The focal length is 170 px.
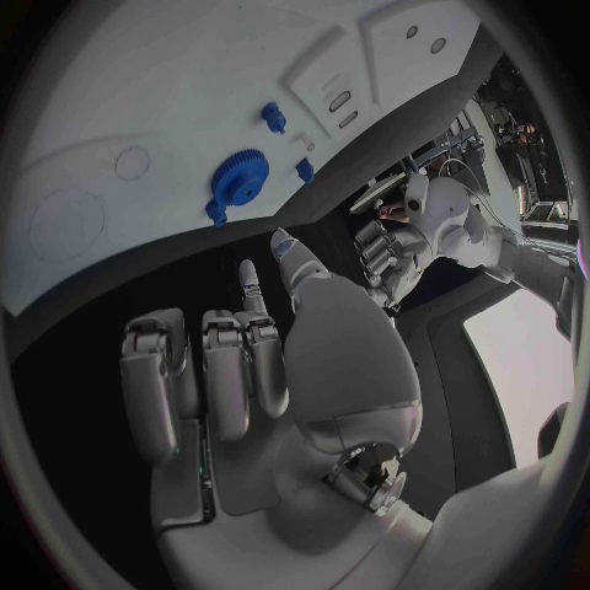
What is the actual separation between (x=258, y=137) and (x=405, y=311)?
3.530 meters

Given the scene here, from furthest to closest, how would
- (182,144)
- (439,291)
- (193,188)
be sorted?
(439,291), (193,188), (182,144)

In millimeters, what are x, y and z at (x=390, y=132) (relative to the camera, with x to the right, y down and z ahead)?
(190, -251, 221)

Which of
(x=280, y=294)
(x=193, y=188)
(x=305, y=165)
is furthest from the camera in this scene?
(x=280, y=294)

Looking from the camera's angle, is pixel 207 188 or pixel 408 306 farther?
pixel 408 306

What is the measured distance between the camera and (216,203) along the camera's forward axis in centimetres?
15.4

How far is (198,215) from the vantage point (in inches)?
6.29

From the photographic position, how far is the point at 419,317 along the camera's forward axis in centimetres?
238.1

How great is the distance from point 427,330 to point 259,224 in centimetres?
280.8

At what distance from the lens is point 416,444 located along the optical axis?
3.168ft

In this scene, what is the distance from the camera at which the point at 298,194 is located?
12.20 inches

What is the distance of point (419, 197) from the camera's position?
17.3cm

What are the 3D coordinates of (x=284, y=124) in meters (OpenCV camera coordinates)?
(-0.005, -0.101, 0.097)

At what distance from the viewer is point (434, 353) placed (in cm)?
159.5

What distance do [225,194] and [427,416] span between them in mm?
1943

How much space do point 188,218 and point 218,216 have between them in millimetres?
33

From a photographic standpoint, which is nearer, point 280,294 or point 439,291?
point 280,294

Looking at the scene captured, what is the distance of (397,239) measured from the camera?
223mm

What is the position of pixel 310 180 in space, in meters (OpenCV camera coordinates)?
(0.025, -0.121, 0.194)

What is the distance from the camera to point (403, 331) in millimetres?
2410

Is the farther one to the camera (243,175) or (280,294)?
(280,294)

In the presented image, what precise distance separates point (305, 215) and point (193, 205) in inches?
15.85

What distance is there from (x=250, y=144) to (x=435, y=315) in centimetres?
318.0
